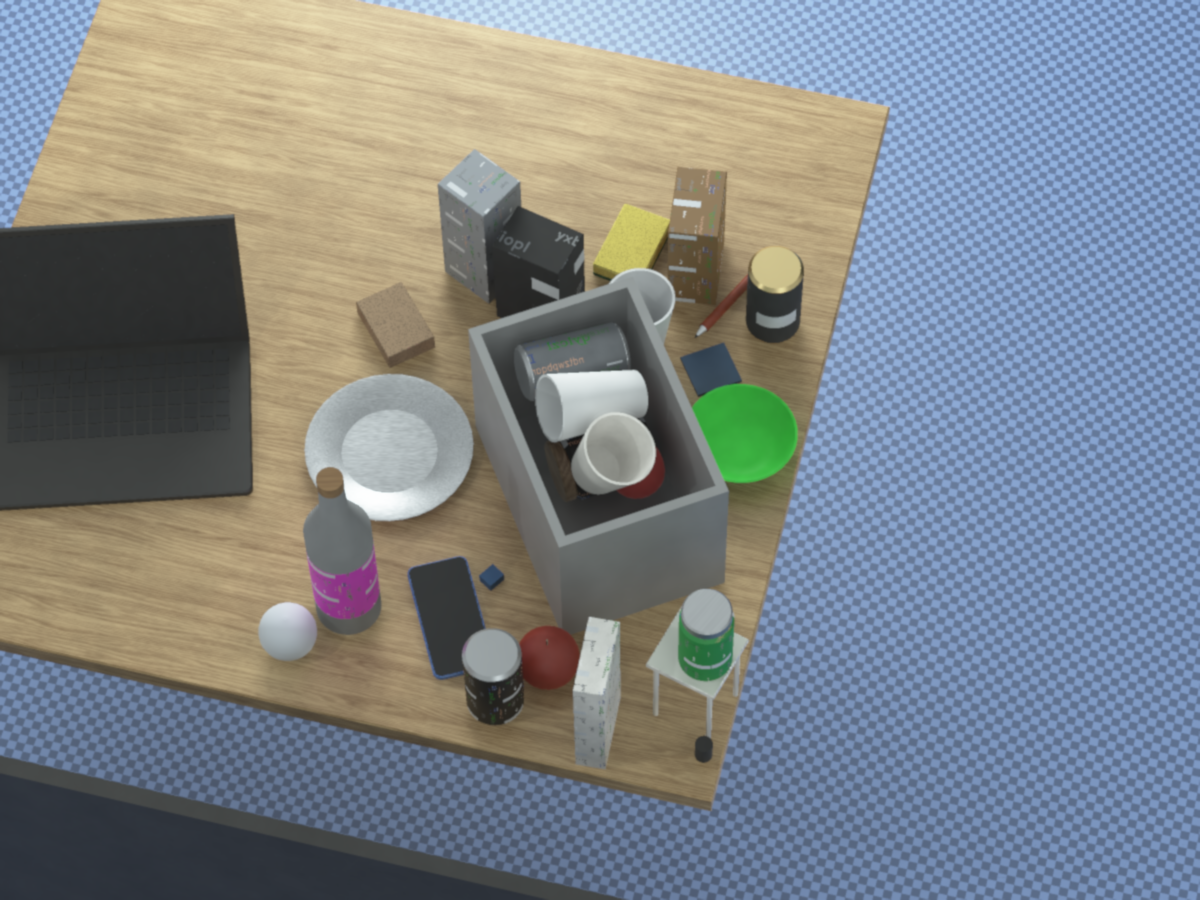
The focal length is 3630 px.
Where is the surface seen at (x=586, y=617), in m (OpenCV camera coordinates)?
(-0.015, 0.192, 4.150)

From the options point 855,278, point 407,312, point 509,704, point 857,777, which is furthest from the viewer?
point 855,278

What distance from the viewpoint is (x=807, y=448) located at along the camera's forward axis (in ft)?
16.502

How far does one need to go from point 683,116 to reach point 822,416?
0.676 metres

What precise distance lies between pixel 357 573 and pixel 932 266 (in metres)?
1.403

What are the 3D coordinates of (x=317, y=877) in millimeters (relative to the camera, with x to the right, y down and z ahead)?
(-307, 464, 3937)

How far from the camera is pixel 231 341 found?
435.7 centimetres

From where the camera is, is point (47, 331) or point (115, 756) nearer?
point (47, 331)

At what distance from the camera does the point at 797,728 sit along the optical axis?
4819mm

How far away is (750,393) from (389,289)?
45.7cm

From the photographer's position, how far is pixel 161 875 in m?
4.050

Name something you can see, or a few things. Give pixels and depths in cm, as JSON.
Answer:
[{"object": "cap", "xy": [703, 749], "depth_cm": 406.8}, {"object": "cup", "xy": [586, 400], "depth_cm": 407.1}]

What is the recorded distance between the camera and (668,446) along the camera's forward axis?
421.0cm

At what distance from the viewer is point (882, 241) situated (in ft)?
17.049

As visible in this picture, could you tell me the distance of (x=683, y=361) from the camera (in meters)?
4.346

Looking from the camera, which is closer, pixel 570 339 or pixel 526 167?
pixel 570 339

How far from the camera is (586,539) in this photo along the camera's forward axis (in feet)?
13.081

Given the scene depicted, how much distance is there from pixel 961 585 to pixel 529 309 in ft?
2.942
